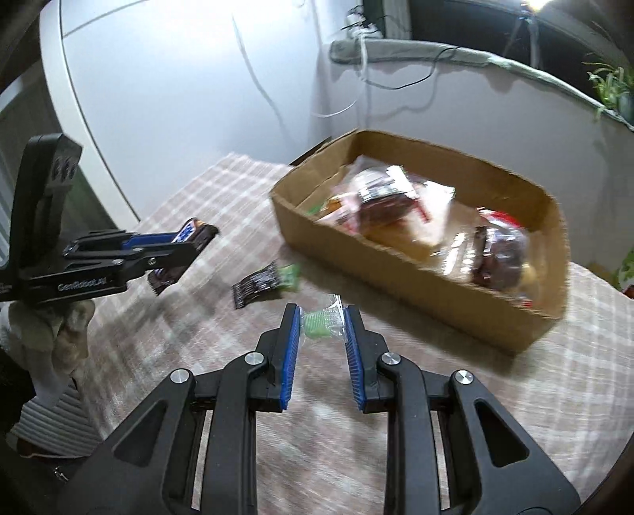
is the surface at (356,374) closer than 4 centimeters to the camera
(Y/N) N
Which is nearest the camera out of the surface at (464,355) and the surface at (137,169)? Going with the surface at (464,355).
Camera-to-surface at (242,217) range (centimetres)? It's 30 centimeters away.
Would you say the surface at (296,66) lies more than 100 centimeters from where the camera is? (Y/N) N
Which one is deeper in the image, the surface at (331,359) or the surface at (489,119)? The surface at (489,119) sits farther back.
